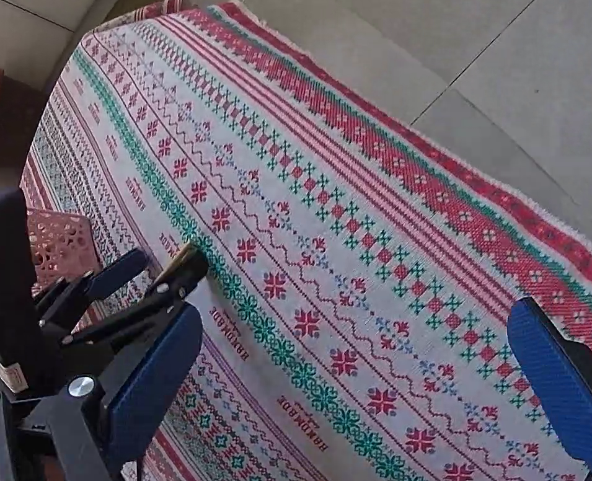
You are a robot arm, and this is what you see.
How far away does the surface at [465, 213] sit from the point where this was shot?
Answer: Its depth is about 6.5 inches.
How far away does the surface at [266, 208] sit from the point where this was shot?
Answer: Its depth is about 8.6 inches.
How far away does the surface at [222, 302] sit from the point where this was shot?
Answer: Its depth is about 9.3 inches.
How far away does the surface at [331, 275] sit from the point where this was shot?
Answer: Its depth is about 7.6 inches.
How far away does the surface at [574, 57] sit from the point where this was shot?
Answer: Its depth is about 12.7 inches.
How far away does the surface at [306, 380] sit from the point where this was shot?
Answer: Its depth is about 7.9 inches.
